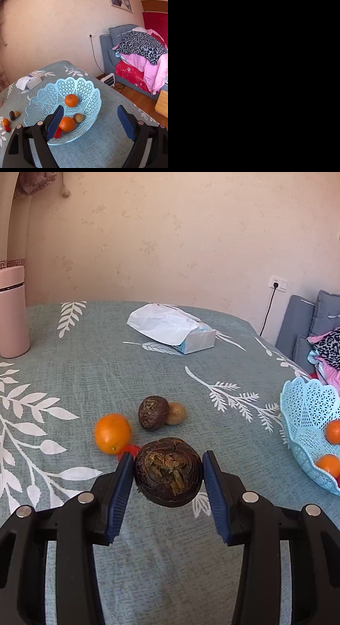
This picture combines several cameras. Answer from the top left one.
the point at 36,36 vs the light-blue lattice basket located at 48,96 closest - The light-blue lattice basket located at 48,96
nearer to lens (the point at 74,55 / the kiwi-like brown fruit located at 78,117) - The kiwi-like brown fruit located at 78,117
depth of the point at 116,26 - 1194 millimeters
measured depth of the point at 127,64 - 1174 millimeters
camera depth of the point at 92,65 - 1533 millimeters
